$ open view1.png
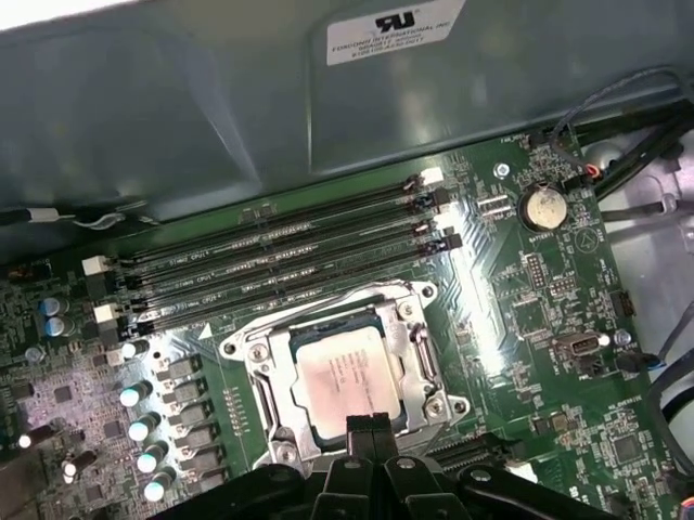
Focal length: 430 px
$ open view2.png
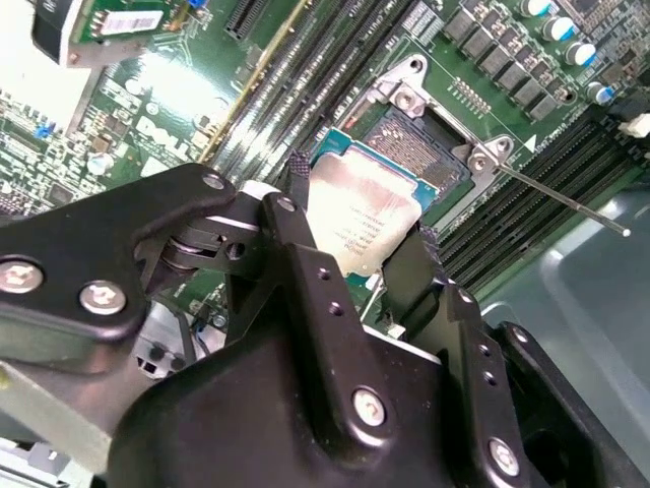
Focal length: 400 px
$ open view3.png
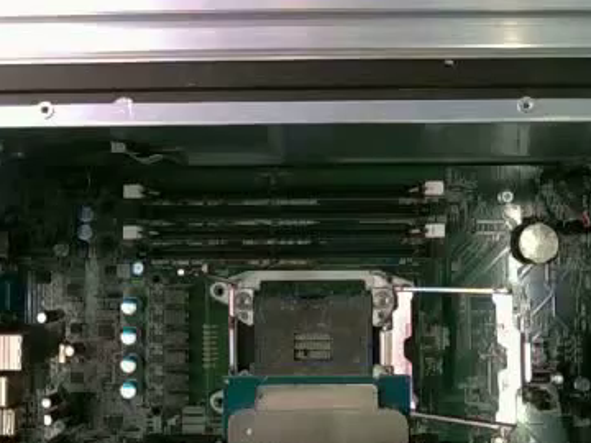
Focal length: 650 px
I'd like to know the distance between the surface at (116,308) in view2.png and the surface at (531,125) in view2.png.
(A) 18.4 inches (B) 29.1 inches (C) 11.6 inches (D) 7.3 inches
D
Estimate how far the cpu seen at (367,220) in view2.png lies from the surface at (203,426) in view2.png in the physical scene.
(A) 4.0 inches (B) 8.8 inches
A
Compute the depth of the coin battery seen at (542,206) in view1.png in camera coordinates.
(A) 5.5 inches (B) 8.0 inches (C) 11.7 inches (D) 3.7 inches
B
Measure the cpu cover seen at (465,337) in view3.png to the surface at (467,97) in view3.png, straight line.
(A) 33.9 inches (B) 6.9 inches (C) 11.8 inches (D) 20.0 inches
B
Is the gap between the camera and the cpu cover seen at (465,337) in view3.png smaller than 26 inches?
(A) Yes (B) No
A
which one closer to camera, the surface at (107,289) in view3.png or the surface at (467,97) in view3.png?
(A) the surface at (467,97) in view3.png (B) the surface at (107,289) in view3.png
A
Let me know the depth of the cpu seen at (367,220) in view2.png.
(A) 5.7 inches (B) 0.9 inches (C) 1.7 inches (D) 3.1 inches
A
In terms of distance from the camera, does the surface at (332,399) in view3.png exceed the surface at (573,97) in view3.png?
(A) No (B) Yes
A
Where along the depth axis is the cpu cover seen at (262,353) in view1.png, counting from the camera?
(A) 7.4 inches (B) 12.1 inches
A
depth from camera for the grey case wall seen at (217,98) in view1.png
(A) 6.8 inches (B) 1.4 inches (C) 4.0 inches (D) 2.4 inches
C
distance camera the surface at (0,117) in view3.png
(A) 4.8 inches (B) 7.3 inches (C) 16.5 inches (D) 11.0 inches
B
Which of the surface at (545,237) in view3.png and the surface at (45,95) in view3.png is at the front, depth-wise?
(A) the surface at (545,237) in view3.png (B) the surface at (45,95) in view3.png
B
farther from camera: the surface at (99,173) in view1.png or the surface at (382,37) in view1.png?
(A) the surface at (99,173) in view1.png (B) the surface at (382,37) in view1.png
A
